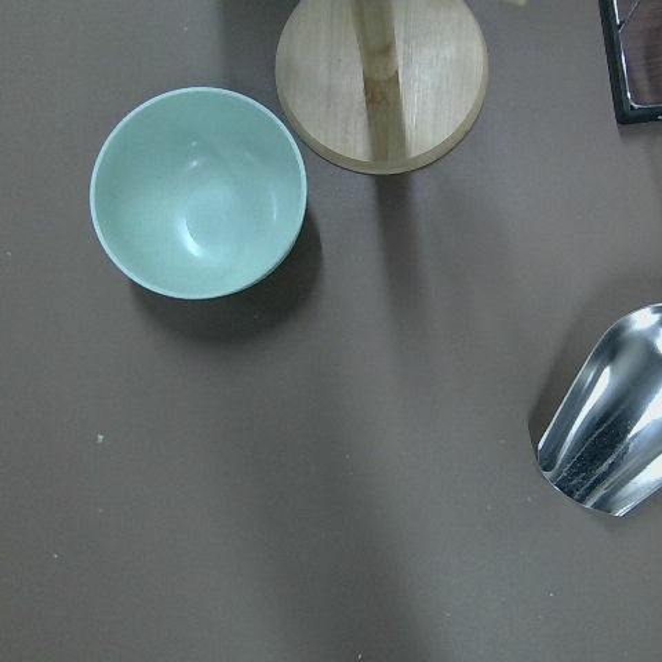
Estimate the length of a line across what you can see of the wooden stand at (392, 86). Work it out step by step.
True size ≈ 14.6 cm
Edges: (277, 86), (486, 86)
Apparent size = 486 − 277 = 209 px
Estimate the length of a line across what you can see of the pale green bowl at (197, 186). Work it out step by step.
True size ≈ 13.2 cm
Edges: (90, 193), (305, 193)
Apparent size = 305 − 90 = 215 px
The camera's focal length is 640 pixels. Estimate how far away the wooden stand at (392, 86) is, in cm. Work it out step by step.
Depth = focal length × true size / apparent size = 640 × 14.6 / 209 = 44.7 cm
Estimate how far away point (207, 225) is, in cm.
44.1
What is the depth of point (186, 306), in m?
0.445
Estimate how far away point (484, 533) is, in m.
0.429
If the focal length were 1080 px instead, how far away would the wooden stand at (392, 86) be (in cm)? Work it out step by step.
Depth = focal length × true size / apparent size = 1080 × 14.6 / 209 = 75.4 cm
